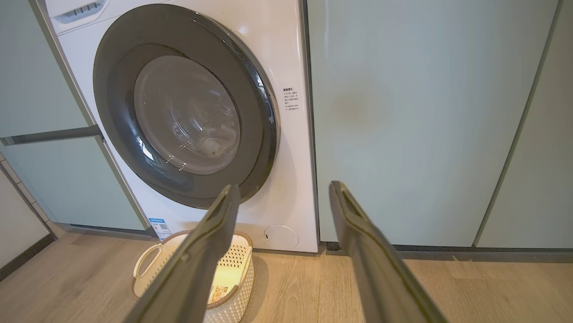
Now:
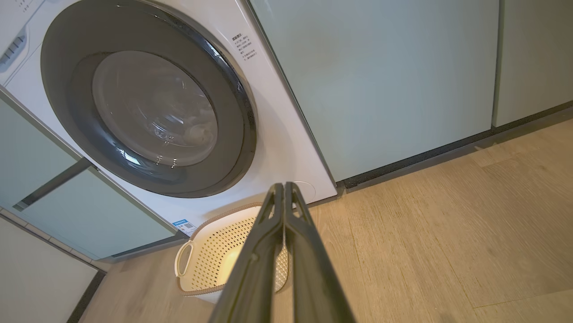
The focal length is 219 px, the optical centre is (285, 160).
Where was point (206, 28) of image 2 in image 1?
[266, 72]
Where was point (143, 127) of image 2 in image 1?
[168, 123]
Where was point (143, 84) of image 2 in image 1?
[188, 91]
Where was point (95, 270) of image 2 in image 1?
[46, 231]
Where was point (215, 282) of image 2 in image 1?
hidden
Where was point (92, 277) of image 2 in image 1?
[40, 238]
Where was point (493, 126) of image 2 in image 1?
[474, 245]
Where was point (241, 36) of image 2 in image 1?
[291, 90]
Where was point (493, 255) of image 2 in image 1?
out of view
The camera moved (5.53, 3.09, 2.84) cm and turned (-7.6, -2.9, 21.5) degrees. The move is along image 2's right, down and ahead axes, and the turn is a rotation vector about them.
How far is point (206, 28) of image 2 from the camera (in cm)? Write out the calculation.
In image 1: (266, 72)
Lens distortion: small
Without the rotation = (266, 72) rotated by (7.6, 2.9, -21.5) degrees = (238, 50)
Shift in x = 238 - 206 = 32 px
Pixels from centre = 238 - 285 = -47 px
Depth = (focal length × move right - pixels from centre × move ahead) / shift = (219 × 5.53 - (-47) × 2.84) / 32 = (1211.07 - (-133.48)) / 32 = 1344.55 / 32 = 42.0 cm
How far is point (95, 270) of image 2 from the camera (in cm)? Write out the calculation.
In image 1: (46, 231)
Lens distortion: too large to triangulate
Estimated depth ≈ 102.9 cm
